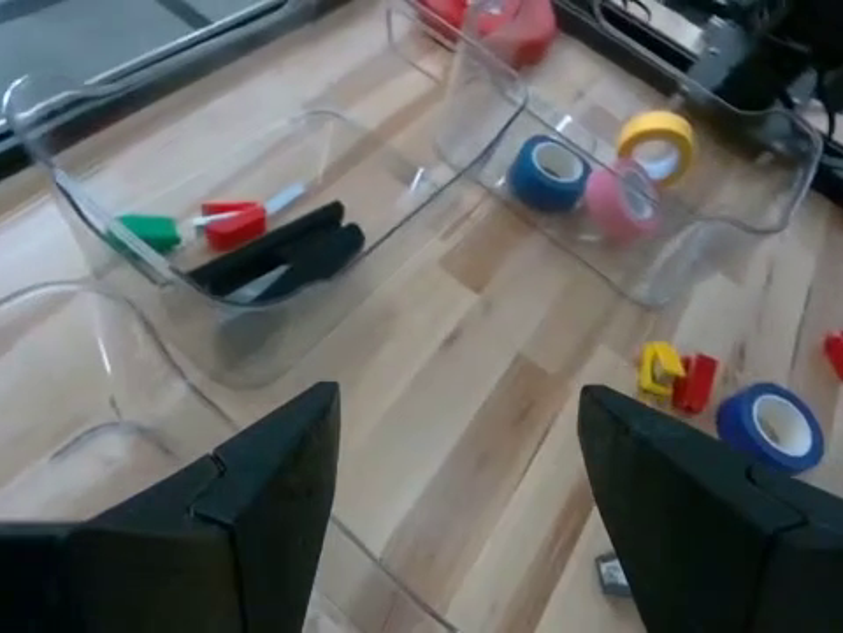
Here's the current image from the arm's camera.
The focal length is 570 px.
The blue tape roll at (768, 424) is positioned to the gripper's right.
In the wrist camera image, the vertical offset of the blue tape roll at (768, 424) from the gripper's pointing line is 0.144 meters down.
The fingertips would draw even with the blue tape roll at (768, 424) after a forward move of 0.247 meters.
